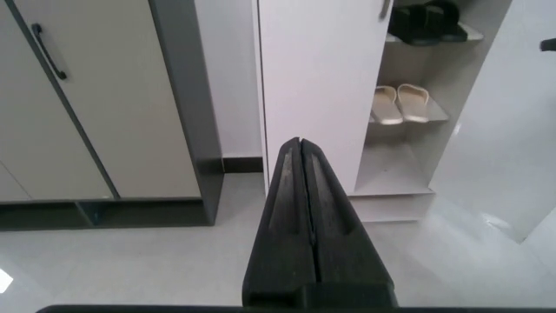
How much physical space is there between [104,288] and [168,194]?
34.7cm

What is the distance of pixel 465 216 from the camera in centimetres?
104.5

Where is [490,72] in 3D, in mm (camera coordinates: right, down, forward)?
(502, -207, 669)

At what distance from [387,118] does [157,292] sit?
858mm

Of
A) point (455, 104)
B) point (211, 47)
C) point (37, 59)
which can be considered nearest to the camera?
point (37, 59)

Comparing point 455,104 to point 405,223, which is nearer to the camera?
point 455,104

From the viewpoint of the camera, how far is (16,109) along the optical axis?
732mm

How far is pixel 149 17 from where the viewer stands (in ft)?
1.946

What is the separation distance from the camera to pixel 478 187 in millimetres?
809

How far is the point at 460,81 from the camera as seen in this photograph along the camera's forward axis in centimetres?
76.4

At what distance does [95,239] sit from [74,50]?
2.221 ft

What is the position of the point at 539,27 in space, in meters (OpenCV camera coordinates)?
(0.530, -0.268, 0.576)

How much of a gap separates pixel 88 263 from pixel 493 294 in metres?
1.283

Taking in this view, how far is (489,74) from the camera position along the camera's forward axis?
67.2 cm

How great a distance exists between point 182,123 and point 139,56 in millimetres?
189

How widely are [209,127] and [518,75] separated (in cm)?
86.6

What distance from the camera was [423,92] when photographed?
872 millimetres

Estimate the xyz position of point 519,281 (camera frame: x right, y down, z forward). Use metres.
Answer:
(0.752, 0.370, 0.883)

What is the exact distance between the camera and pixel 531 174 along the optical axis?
2.264 feet

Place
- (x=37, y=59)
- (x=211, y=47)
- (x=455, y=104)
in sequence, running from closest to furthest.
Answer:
(x=37, y=59) < (x=455, y=104) < (x=211, y=47)

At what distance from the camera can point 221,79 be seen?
100.4 cm

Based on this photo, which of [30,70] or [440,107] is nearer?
[30,70]
